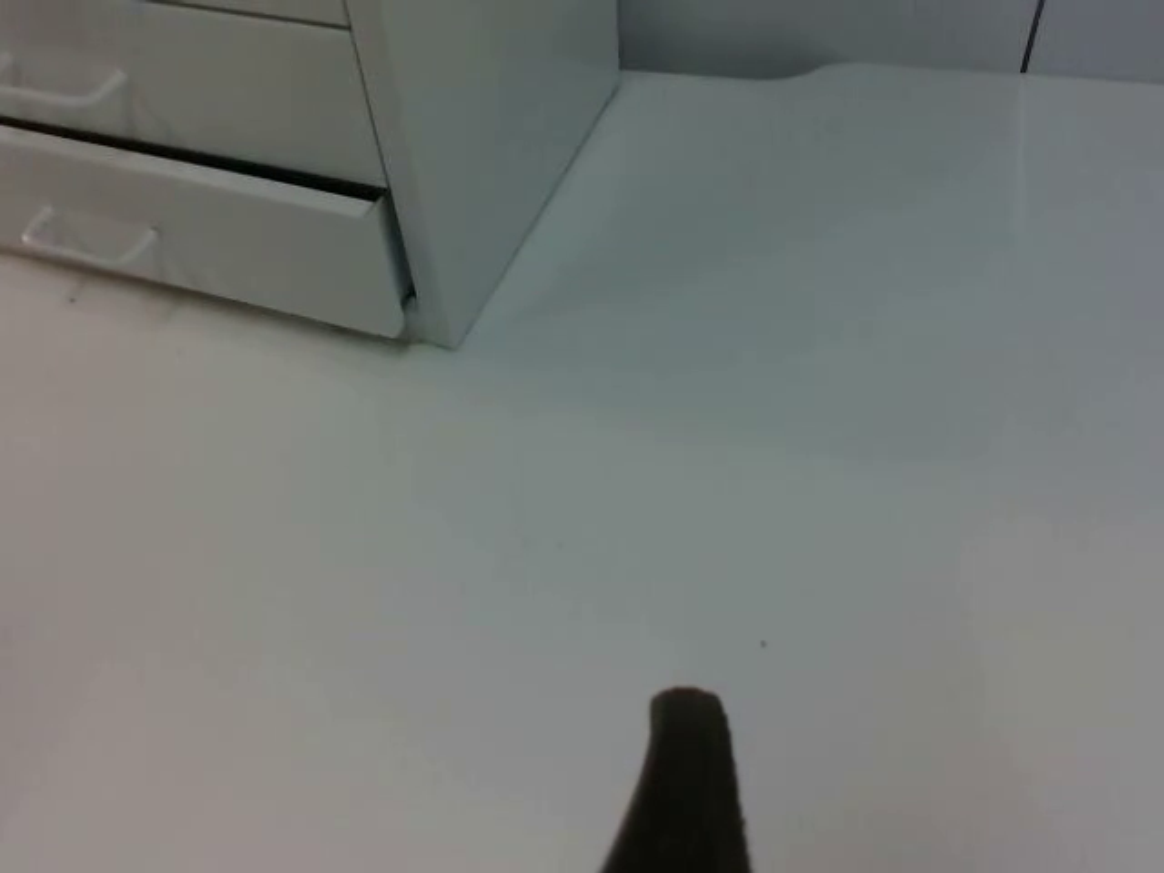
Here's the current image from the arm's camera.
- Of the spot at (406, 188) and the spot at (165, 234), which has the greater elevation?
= spot at (406, 188)
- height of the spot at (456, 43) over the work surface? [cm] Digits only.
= 13.6
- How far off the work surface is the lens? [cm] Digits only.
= 39.0
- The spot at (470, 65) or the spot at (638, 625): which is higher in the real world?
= spot at (470, 65)
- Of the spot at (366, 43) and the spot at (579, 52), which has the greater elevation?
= spot at (366, 43)
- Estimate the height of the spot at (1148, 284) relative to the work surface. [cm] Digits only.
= 0.0
